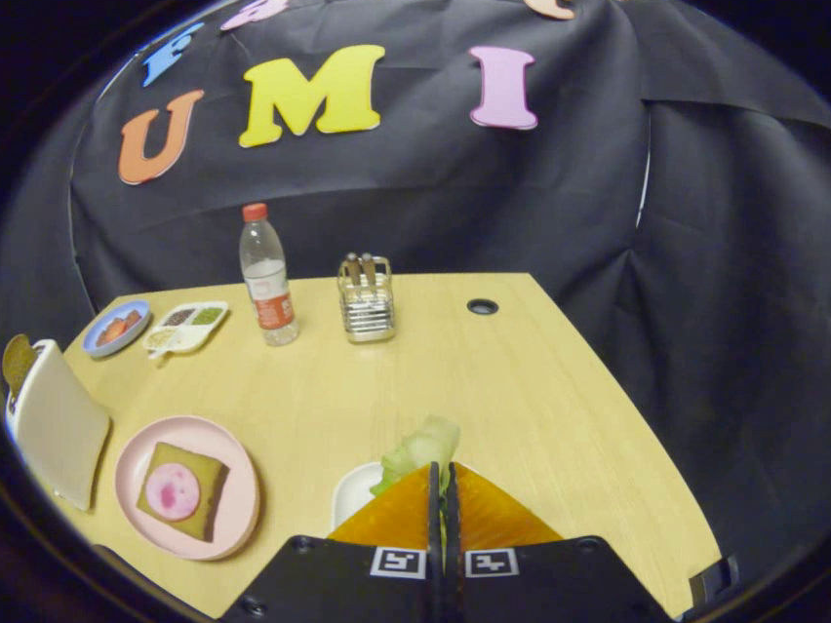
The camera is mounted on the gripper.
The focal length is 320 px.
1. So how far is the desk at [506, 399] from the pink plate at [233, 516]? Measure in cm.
About 34.1 cm, straight-line.
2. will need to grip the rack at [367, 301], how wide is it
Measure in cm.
Probably around 7.5 cm.
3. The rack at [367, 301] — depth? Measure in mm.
423 mm or so.
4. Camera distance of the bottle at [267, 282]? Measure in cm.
Depth: 36.6 cm.
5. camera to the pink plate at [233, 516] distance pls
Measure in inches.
Estimated at 7.0 in.
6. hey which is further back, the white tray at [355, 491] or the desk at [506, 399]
The more distant is the desk.
